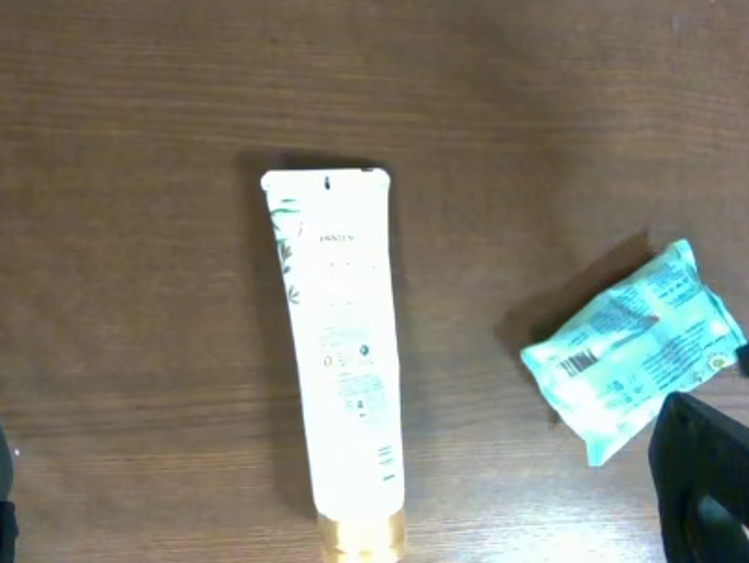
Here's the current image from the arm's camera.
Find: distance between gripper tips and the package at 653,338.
12.9 in.
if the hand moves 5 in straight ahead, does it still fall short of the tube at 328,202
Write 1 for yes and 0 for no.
1
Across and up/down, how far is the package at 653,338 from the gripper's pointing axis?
Right 7.8 in; down 5.6 in.
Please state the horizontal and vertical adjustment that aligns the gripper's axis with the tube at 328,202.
Right 0.3 in; down 2.5 in.
